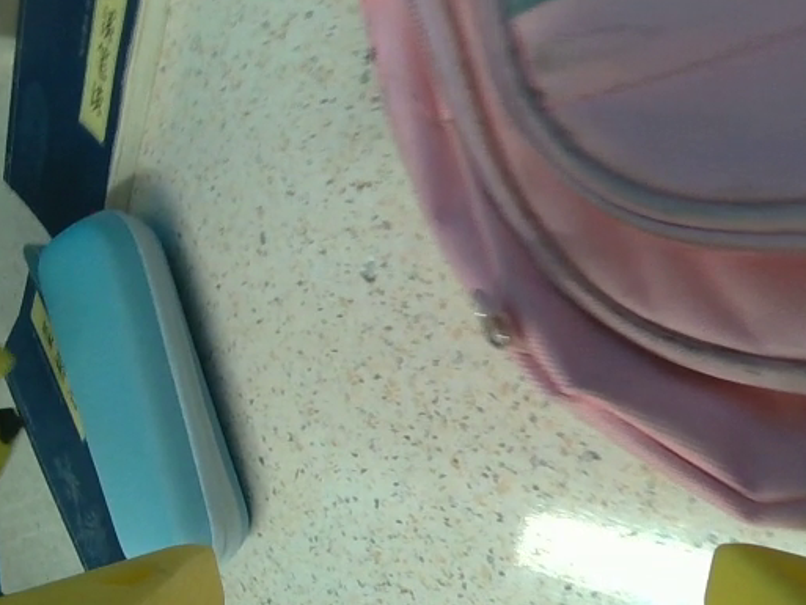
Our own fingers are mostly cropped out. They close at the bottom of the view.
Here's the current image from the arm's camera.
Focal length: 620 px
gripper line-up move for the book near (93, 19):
left: 18 centimeters, then up: 8 centimeters
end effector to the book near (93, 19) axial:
28 centimeters
